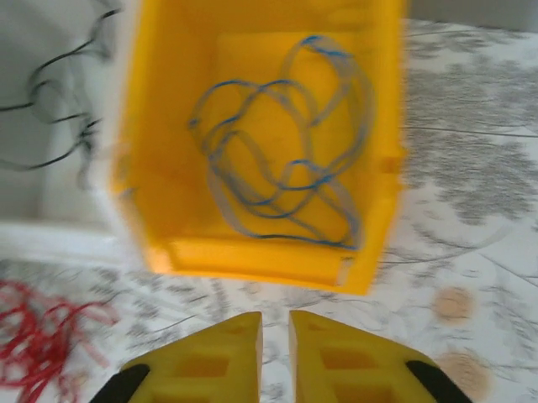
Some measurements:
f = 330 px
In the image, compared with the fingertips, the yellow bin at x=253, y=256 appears higher.
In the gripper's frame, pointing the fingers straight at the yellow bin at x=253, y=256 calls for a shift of 10 mm left and 24 mm down.
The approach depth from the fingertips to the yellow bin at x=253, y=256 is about 69 mm.
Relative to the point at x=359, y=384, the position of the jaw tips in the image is higher.
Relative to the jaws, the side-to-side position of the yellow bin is 10 mm left.
